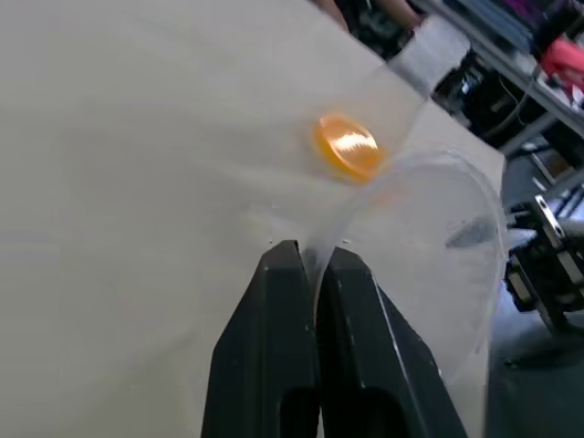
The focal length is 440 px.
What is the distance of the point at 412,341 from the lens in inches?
2.69

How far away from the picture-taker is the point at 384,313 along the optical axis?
0.070m

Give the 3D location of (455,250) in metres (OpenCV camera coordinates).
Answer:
(0.051, 0.010, 0.140)

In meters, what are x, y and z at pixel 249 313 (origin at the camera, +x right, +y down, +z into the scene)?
(-0.007, 0.015, 0.069)

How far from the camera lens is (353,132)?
0.480 meters

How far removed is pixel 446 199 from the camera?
0.423 feet

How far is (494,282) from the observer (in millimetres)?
145

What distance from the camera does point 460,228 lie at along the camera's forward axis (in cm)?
13.6

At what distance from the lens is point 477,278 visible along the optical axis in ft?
0.470

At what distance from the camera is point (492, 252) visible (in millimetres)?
140

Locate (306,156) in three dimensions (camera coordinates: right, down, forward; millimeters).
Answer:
(14, -60, 421)

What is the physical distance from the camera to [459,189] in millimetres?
127
